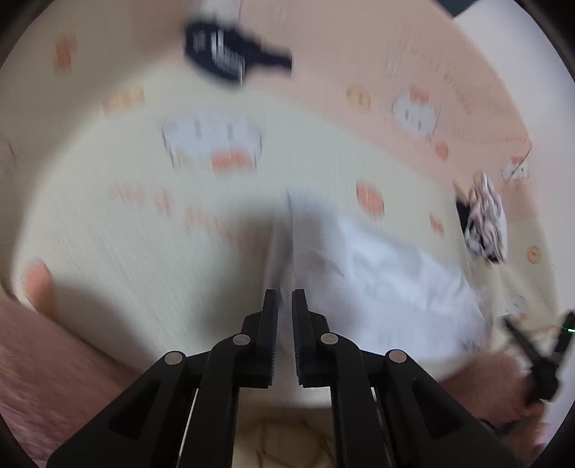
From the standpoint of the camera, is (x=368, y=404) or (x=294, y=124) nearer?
(x=368, y=404)

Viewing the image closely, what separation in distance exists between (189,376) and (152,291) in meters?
0.121

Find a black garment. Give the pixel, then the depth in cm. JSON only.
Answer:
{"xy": [229, 54], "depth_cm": 29.5}

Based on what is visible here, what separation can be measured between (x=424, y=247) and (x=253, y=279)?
294 mm

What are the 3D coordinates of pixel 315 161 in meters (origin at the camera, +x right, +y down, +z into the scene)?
(0.045, -0.108, 0.293)

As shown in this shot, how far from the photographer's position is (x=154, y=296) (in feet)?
0.510

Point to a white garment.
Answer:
(377, 280)

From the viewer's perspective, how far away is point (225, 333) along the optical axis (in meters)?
0.166

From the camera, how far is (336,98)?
419mm

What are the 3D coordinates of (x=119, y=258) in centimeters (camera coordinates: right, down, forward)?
(-14.3, 1.7, 15.4)

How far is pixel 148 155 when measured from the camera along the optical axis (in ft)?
0.661

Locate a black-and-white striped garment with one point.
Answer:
[485, 223]

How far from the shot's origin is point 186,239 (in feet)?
0.607

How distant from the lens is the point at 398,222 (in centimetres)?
31.4

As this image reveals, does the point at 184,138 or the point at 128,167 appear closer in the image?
the point at 128,167

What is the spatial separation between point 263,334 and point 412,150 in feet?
1.899

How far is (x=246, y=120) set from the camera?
0.917ft

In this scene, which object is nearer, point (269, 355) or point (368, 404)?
point (368, 404)

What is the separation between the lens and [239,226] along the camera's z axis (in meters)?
0.210

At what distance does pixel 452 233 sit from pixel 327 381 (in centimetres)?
49.0
